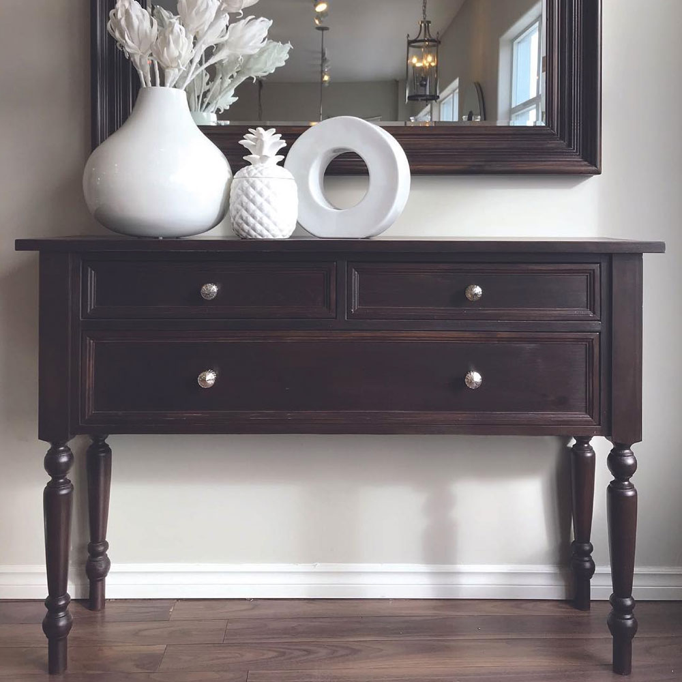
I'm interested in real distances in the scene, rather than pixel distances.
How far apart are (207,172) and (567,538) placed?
4.09ft

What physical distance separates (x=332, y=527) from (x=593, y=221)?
99 cm

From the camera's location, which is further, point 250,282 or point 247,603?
point 247,603

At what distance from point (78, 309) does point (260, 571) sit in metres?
0.85

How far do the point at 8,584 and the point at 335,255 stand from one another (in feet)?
3.98

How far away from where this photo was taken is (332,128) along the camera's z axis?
1.67m

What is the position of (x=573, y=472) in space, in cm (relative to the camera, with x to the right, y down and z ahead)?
(56, 32, 188)

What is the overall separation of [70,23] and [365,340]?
3.56 feet

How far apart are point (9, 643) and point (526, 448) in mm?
1271

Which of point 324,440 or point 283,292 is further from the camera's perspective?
point 324,440

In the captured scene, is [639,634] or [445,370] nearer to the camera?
[445,370]

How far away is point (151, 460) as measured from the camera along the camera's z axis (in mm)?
1953

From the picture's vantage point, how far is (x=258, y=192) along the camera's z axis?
1.53m

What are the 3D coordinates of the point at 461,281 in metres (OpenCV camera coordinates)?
(0.23, -0.11, 1.49)

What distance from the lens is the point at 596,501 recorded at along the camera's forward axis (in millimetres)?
1956

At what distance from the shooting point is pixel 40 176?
1886 mm

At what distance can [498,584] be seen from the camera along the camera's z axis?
1.95 m

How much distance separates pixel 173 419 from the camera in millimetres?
1500

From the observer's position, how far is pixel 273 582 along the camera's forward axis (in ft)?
6.40

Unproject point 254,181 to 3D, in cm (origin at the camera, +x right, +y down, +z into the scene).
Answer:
(-17, -31, 154)

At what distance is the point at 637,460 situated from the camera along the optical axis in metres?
1.94
